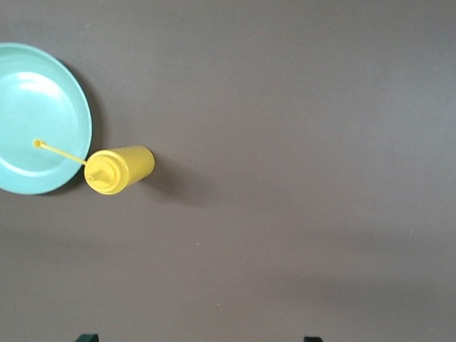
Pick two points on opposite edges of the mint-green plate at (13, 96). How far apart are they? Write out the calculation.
Physical size ≈ 19.9 cm
Edge pixels: (19, 44), (19, 193)
Size in pixels = 193 − 44 = 149 px
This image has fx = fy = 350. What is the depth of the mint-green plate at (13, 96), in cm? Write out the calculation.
Depth = focal length × physical size / size in pixels = 350 × 19.9 / 149 = 46.7 cm
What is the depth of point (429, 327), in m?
0.557
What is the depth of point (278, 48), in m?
0.466
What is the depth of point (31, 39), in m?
0.472
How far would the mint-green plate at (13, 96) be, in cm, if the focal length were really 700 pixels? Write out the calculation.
Depth = focal length × physical size / size in pixels = 700 × 19.9 / 149 = 93.5 cm
